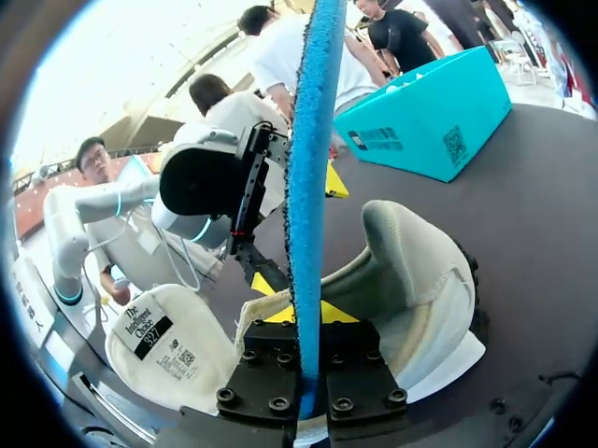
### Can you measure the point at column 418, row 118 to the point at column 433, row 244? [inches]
8 inches.

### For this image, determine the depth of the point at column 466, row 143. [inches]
8 inches.

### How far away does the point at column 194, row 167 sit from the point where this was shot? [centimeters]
15 centimeters.

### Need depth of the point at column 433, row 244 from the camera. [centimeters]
7 centimeters.

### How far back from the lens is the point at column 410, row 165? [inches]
11 inches.

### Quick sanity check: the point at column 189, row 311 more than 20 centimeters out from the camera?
No.

